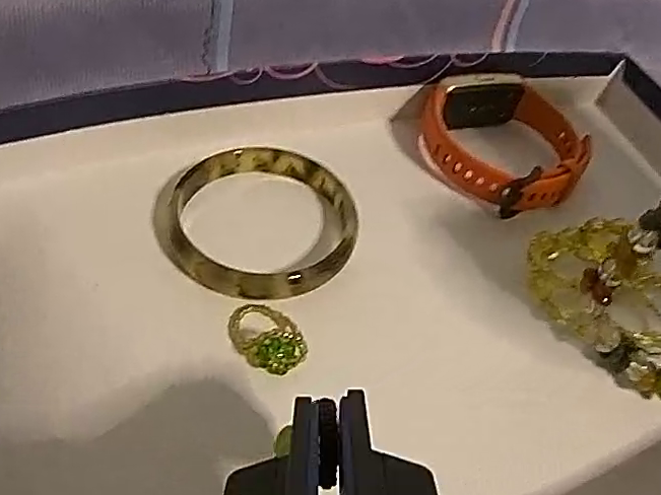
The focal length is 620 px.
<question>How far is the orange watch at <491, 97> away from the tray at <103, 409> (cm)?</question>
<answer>approx. 19.2 cm</answer>
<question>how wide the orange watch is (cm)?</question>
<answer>approx. 6.7 cm</answer>
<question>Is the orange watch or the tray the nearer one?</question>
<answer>the tray</answer>
